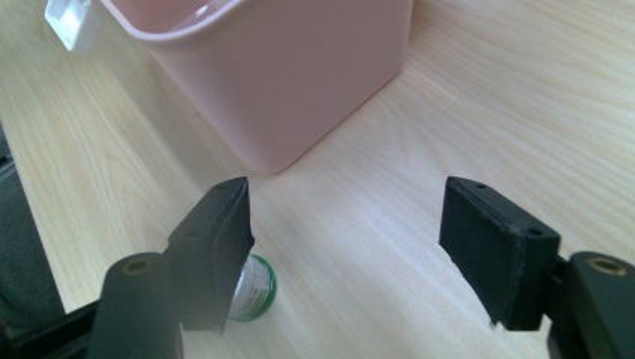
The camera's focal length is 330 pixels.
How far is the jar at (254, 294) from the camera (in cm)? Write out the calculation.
Actual size ≈ 3.6 cm
Opposite edges: (245, 321), (266, 260)
Size in the image = √((266 - 245)² + (321 - 260)²) = 65 px
Distance from the camera = focal length · actual size / size in the image = 330 · 3.6 / 65 = 18.3 cm
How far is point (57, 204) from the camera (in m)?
0.254
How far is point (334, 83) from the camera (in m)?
0.197
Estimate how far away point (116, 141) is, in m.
0.272
